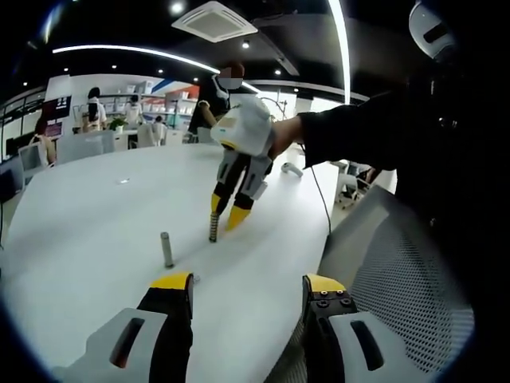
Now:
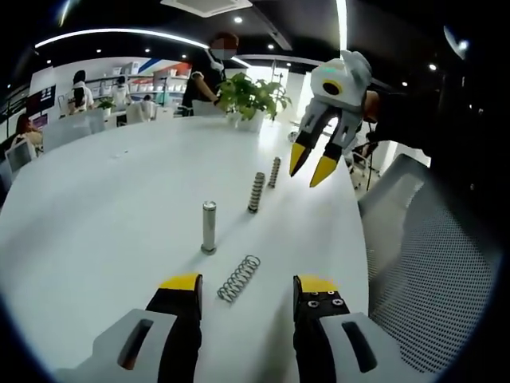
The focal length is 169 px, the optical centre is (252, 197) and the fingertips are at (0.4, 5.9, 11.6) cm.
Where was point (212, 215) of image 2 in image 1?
[168, 243]
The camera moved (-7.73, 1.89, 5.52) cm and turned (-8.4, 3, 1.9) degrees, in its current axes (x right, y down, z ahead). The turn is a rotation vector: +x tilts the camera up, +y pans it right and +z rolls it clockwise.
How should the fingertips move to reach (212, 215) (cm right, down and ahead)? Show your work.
Same point in image 1: (168, 243)
Lens distortion: too large to triangulate
Depth by eye ≈ 14.1 cm
Right of the camera = (x − centre x) × depth / focal length = (212 − 252) × 14.1 / 169 = -3.3 cm
Down from the camera = (y − centre y) × depth / focal length = (215 − 197) × 14.1 / 169 = 1.5 cm
From the fingertips = (right, down, depth) − fingertips = (-3.3, 1.5, 14.1) − (0.4, 5.9, 11.6) = (-3.7, -4.4, 2.5) cm
Between the fingers? no
